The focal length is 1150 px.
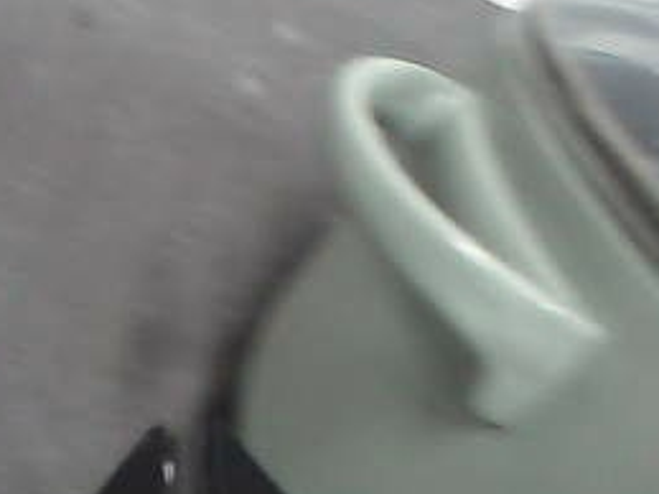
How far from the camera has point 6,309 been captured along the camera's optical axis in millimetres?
309

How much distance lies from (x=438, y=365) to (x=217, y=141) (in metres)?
0.241

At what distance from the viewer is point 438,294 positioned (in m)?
0.190

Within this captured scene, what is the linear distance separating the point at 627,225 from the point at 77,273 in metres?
0.190

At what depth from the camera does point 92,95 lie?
0.418 metres

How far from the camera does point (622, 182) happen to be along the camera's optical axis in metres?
0.197

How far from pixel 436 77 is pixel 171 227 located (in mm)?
161

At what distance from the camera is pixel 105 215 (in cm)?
36.5

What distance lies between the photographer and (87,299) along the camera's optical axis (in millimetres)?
331

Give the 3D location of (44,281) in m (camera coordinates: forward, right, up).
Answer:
(0.326, -0.082, -0.010)

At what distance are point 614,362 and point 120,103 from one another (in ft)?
0.902

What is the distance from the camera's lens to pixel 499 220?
8.20 inches

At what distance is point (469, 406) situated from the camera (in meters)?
0.207

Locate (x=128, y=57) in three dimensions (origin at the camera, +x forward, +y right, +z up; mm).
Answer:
(455, -80, 76)

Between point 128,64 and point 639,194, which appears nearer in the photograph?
point 639,194

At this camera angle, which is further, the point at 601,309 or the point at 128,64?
the point at 128,64

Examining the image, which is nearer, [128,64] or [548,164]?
[548,164]

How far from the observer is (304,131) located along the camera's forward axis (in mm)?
484

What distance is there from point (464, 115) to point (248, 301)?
0.503 ft

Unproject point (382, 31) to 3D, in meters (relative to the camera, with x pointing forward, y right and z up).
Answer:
(0.624, 0.029, 0.116)

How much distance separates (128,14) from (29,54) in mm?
78
